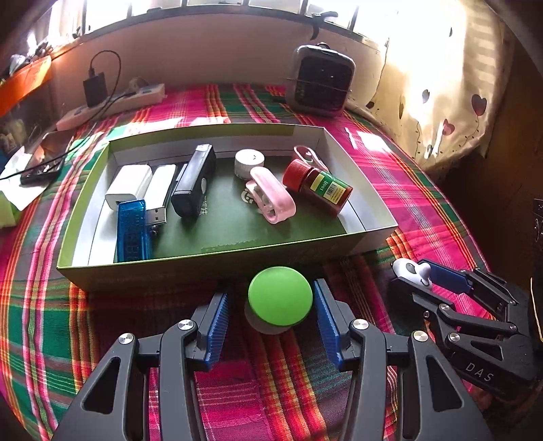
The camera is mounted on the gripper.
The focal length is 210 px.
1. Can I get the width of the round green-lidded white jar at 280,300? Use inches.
1.3 inches
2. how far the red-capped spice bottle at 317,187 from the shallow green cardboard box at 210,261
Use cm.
10.2 centimetres
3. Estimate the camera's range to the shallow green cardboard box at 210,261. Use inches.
4.2 inches
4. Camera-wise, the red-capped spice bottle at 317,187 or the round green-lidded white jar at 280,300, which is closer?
The round green-lidded white jar
